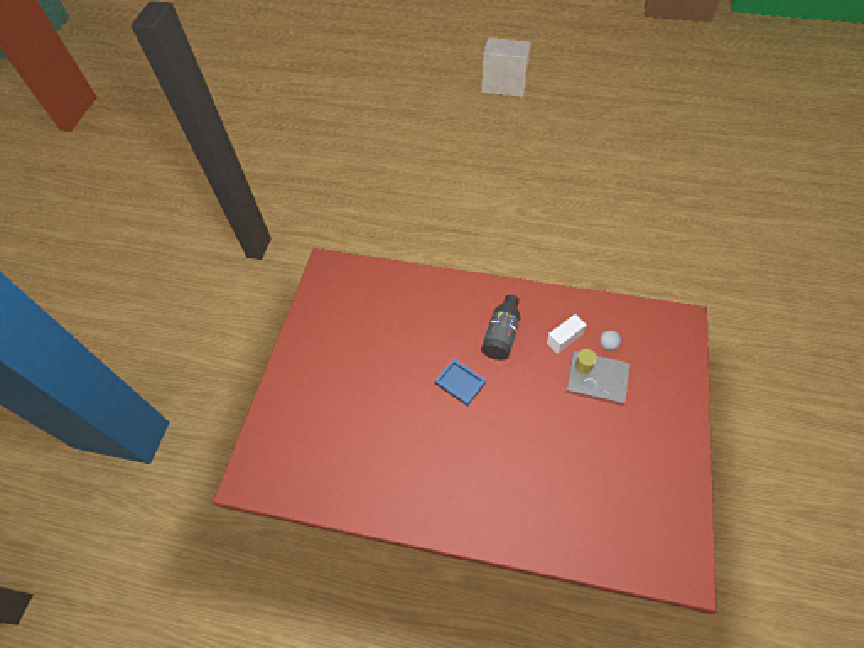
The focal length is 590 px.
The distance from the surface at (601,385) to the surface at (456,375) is 10.8 in.
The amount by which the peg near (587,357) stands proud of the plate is 1.5 in.
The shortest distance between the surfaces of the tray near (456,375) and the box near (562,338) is 6.0 in.
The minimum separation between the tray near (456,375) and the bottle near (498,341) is 1.7 in.
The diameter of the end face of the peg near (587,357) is 1.3 in.
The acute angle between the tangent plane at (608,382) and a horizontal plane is 1 degree.
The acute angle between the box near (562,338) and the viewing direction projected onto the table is 55 degrees.
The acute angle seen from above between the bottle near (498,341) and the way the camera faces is 22 degrees.
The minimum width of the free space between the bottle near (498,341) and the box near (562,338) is 2.4 in.
